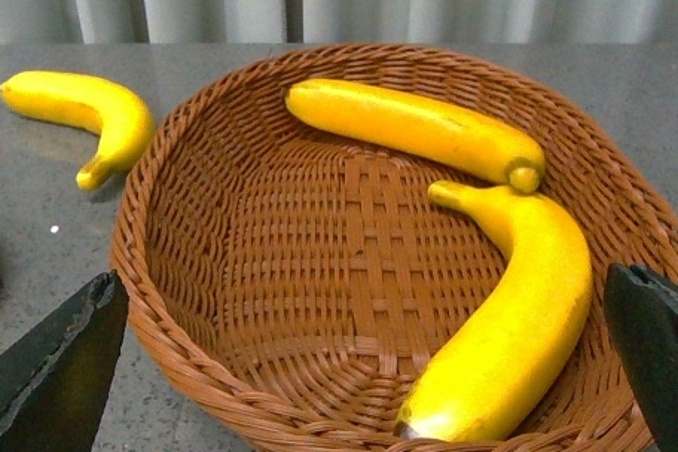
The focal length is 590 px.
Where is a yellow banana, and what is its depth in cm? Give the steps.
Pixel: (449, 134)
Endpoints: (292, 87), (545, 165)
Size in pixels = √((545 − 292)² + (165 − 87)²) = 265 px
Actual size ≈ 17.3 cm
Depth = focal length × actual size ÷ size in pixels = 590 × 17.3 ÷ 265 = 38.5 cm
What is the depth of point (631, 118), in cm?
49.1
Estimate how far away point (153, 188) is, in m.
0.302
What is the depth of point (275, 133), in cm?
42.4
